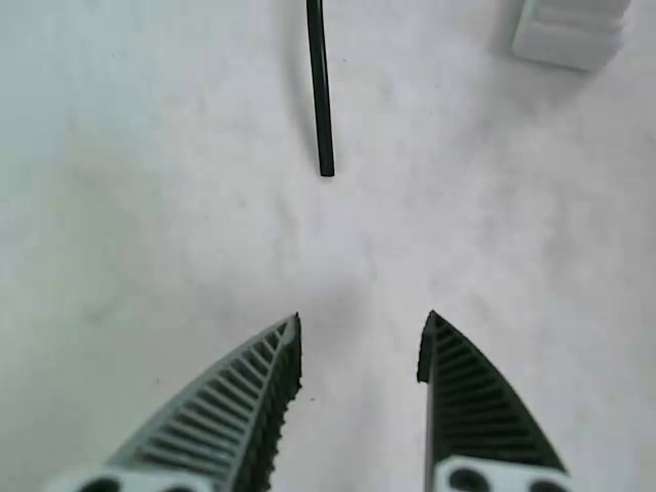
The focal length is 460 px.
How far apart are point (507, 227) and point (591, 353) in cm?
4.6

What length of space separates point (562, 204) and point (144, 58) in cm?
15.8

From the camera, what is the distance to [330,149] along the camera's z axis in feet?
0.509

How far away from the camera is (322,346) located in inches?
6.20

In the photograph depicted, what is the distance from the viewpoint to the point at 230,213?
166mm

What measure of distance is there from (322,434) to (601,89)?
0.143 meters

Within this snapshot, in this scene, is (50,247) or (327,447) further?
(50,247)

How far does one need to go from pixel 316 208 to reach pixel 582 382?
100 mm

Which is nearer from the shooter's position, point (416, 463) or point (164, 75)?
point (416, 463)

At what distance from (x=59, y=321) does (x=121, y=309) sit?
26 millimetres

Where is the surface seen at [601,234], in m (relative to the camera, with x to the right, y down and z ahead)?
(0.084, -0.004, 0.143)

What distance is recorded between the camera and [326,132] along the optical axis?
0.501ft

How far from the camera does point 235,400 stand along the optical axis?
9.4cm

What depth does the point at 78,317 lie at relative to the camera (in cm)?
17.5

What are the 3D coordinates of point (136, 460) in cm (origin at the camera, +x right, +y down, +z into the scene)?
(-3.3, 3.7, 7.9)

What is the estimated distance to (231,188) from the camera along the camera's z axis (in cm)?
16.7

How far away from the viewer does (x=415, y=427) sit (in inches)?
5.92

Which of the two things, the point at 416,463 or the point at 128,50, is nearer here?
the point at 416,463

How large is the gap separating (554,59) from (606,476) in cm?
12.8

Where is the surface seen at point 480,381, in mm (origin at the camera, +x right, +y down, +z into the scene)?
(33, 29, 101)

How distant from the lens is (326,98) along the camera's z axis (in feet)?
0.488
